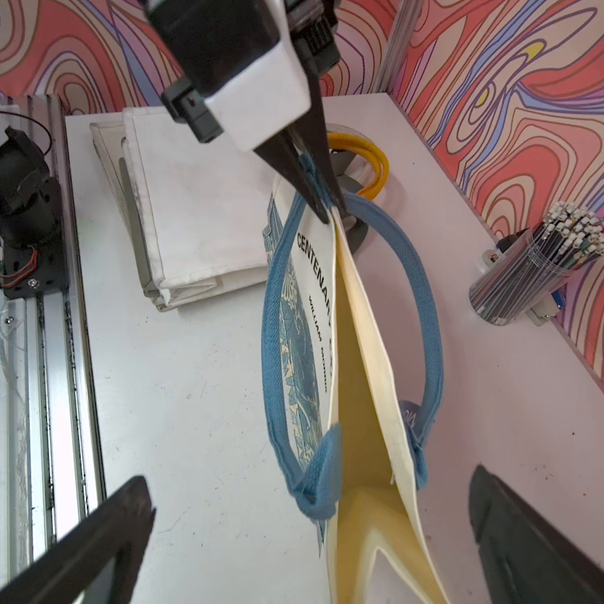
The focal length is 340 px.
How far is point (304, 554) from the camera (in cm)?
37.0
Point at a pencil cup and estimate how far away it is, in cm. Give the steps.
Position in the image: (522, 275)
Edges: (483, 317), (545, 255)
Apparent size = sqrt((545 - 483)^2 + (317 - 255)^2) = 88 px
True size: about 13.7 cm
Depth = focal length * true size / apparent size = 340 * 13.7 / 88 = 52.9 cm
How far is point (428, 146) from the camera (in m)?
0.797
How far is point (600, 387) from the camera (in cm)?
56.0
